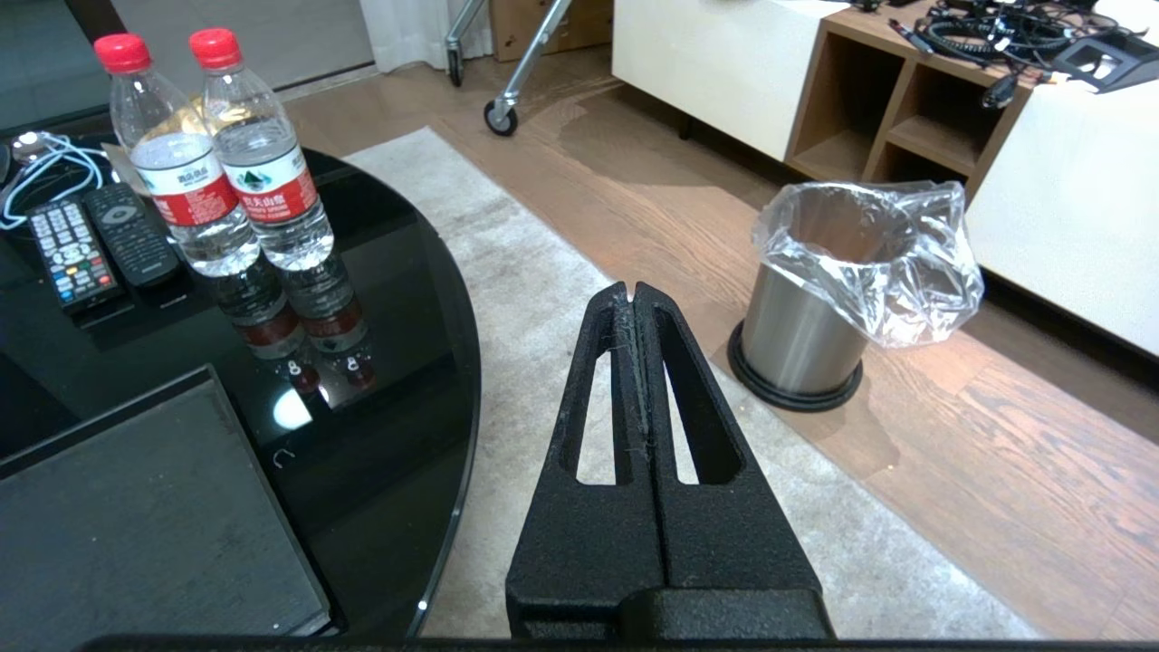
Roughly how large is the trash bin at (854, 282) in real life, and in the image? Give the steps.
Physical span ≈ 35.1 cm
Endpoints: (854, 183), (856, 389)
Span in pixels = sqrt((856 - 854)^2 + (389 - 183)^2) = 206 px
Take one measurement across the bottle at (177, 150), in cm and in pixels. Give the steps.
Physical span ≈ 6.2 cm
Endpoints: (138, 172), (209, 133)
Span in pixels = sqrt((209 - 138)^2 + (172 - 133)^2) = 81 px
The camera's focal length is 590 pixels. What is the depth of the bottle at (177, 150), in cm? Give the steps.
Depth = focal length * physical span / span in pixels = 590 * 6.2 / 81 = 45.2 cm
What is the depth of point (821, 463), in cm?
93.2
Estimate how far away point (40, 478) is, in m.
0.362
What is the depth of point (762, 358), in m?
1.002
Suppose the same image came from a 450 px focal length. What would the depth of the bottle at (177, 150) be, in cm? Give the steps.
Depth = focal length * physical span / span in pixels = 450 * 6.2 / 81 = 34.4 cm
